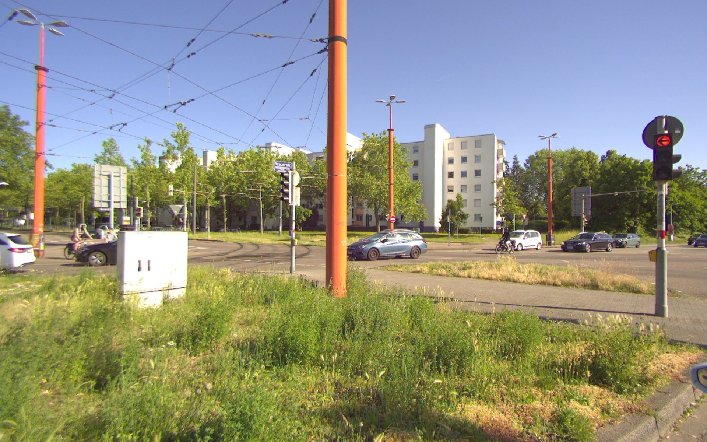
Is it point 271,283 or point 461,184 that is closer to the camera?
point 271,283

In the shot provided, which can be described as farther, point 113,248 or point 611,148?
point 611,148

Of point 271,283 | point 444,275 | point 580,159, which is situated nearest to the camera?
point 271,283

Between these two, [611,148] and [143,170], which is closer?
[143,170]

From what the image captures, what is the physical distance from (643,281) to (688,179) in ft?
265

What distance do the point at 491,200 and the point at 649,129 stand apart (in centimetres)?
5538

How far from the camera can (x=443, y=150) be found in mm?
73725

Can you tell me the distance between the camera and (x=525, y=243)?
30.2m

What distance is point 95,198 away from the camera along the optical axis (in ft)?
95.0

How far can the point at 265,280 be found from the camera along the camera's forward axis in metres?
7.14

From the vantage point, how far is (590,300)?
767 cm

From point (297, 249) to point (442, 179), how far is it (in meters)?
53.8

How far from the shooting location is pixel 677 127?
6.50 meters

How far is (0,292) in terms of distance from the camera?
7424mm

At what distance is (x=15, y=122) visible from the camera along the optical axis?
55.5m

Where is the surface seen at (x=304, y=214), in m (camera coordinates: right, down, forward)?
(-10.69, -1.71, 74.79)

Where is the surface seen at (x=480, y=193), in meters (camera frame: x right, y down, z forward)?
(24.14, -5.67, 70.27)

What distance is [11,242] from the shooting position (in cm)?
1225

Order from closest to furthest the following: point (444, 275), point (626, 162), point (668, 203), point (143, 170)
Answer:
point (444, 275), point (143, 170), point (626, 162), point (668, 203)

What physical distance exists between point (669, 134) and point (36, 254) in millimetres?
17917

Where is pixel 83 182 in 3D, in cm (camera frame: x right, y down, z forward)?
(-3933, -572, 5236)

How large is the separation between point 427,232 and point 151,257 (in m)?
58.1

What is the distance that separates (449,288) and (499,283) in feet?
6.05
